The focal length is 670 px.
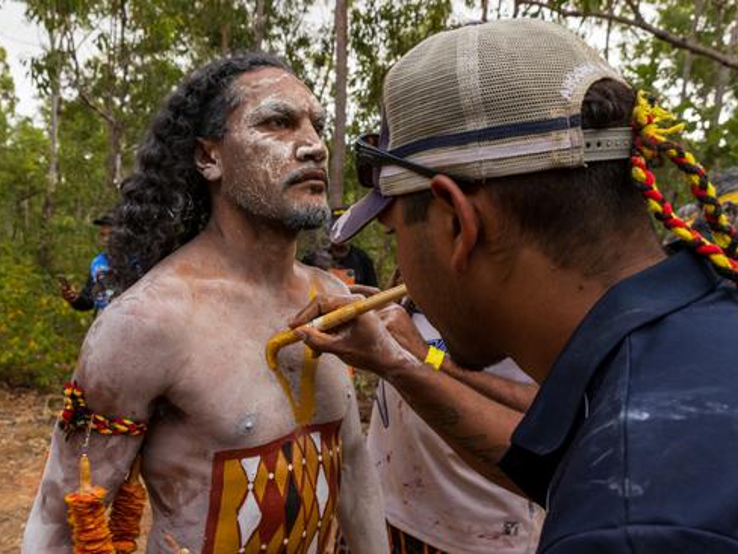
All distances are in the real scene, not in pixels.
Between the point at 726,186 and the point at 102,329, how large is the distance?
4.04m

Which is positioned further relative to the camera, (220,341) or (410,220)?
(220,341)

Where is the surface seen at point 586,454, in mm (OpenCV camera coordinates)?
(243, 199, 761)

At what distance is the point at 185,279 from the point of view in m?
1.70

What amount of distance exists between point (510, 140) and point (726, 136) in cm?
389

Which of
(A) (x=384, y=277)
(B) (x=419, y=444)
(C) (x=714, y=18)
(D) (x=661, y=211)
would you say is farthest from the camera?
(C) (x=714, y=18)

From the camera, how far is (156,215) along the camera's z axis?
1895 millimetres

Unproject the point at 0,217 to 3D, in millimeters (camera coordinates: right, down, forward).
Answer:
(-11783, -1913, 20802)

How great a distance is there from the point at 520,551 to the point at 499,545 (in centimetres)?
8

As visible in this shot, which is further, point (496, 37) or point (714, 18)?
point (714, 18)

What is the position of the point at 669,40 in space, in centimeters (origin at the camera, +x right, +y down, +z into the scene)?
(125, -99, 285)

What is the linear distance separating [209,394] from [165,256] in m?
0.53

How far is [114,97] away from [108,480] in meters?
16.3

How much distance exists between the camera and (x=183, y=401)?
1.57 m

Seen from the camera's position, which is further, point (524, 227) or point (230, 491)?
point (230, 491)

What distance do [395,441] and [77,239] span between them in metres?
11.7

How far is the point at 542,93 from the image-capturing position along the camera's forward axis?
990mm

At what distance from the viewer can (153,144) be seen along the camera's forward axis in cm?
196

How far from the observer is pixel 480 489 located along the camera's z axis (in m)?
2.38

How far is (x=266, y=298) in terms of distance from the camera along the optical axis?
1859 millimetres

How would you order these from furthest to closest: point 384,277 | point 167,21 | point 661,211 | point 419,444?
point 167,21
point 384,277
point 419,444
point 661,211

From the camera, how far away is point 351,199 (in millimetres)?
12374

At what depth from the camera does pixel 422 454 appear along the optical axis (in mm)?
2450
